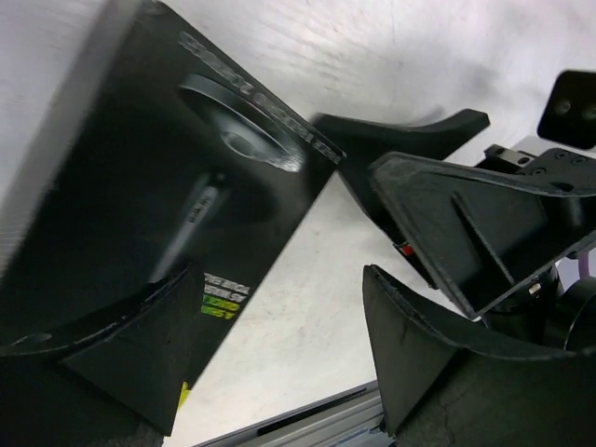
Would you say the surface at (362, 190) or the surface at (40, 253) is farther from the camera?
The surface at (362, 190).
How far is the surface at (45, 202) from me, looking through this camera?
10.8 centimeters.
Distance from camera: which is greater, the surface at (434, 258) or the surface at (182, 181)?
The surface at (434, 258).
